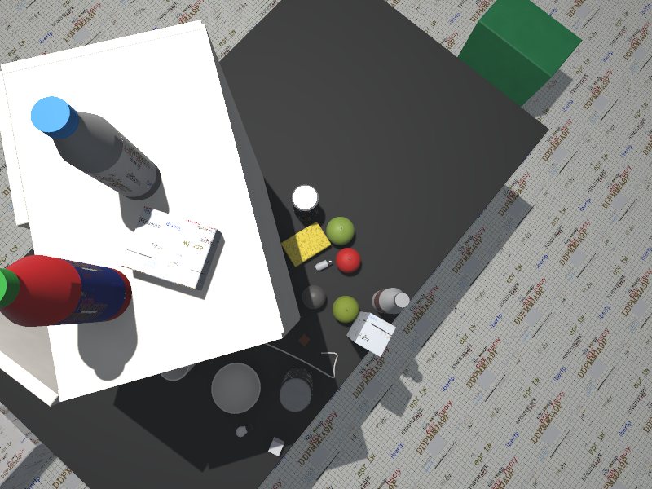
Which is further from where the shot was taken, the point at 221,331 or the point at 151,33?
the point at 151,33

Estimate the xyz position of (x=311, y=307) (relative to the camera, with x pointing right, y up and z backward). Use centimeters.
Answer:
(-3.6, -15.9, -100.9)

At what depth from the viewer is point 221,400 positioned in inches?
39.17

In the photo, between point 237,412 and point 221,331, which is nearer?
point 221,331

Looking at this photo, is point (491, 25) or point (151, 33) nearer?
point (151, 33)

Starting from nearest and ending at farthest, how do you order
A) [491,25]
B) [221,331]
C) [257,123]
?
[221,331] < [257,123] < [491,25]

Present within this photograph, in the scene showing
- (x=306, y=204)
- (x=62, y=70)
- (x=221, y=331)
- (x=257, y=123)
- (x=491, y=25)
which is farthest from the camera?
(x=491, y=25)

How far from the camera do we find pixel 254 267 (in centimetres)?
46.3

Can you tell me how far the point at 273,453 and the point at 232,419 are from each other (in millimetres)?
131

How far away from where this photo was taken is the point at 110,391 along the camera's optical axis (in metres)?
1.004

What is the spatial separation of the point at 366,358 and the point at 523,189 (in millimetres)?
1098

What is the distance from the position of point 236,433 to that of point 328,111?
2.894 ft

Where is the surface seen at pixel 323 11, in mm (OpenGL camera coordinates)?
(-6, 689, -1185)

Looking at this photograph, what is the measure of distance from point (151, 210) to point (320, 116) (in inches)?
30.88

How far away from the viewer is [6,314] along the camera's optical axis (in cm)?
31.6

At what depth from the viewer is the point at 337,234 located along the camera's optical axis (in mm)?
1018

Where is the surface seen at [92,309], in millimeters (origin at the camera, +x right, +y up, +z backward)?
(-222, -62, -381)

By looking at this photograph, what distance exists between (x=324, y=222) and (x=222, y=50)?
1.371 metres

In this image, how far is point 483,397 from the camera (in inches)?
69.88

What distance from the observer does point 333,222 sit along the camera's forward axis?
102.7cm

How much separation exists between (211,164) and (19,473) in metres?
1.698

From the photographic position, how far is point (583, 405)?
1783mm

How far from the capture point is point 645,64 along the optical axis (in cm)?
205.1
